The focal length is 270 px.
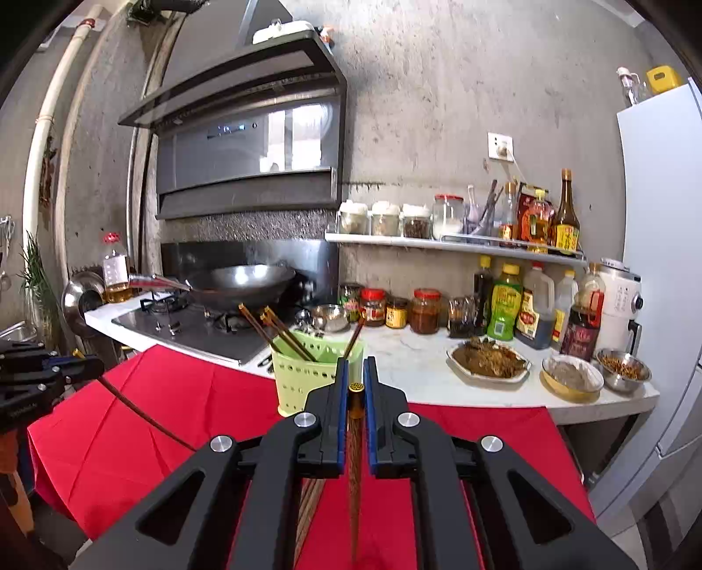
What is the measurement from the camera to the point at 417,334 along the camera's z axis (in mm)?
812

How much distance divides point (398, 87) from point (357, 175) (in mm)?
357

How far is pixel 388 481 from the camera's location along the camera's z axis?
31.0cm

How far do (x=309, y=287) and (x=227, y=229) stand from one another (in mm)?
418

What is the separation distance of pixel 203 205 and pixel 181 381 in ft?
2.46

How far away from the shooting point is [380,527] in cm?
23.8

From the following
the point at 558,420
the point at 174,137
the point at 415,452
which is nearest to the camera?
the point at 415,452

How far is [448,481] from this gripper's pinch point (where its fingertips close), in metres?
0.08

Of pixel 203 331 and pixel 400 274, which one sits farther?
pixel 400 274

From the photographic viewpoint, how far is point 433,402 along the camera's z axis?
49.0cm

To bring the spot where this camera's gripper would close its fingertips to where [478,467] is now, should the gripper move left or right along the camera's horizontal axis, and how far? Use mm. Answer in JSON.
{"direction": "right", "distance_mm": 31}

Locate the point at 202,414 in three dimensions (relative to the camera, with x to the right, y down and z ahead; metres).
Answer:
(-0.277, 0.210, 0.407)

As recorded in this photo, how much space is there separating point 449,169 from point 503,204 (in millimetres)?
205

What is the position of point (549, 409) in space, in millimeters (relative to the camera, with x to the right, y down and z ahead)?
(418, 234, 432)

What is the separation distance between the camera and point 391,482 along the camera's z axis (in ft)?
1.01

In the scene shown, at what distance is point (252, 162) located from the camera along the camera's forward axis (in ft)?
2.67

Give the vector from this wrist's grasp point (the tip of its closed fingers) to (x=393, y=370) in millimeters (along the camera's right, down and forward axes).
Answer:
(91, 129, 485)

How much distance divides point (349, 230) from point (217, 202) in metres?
0.56

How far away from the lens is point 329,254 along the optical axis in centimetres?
90.4

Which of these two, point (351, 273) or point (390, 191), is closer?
point (390, 191)

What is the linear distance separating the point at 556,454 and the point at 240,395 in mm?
598

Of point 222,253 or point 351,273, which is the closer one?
point 351,273

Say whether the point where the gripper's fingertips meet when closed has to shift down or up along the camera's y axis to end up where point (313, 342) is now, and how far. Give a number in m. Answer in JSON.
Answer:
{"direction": "down", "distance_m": 0.039}

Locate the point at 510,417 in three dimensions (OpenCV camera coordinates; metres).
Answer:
(0.297, 0.224, 0.418)

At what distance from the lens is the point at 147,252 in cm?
112.5

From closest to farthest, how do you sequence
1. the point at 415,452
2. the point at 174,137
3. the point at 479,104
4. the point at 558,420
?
the point at 415,452
the point at 558,420
the point at 479,104
the point at 174,137

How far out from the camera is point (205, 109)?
72.8 centimetres
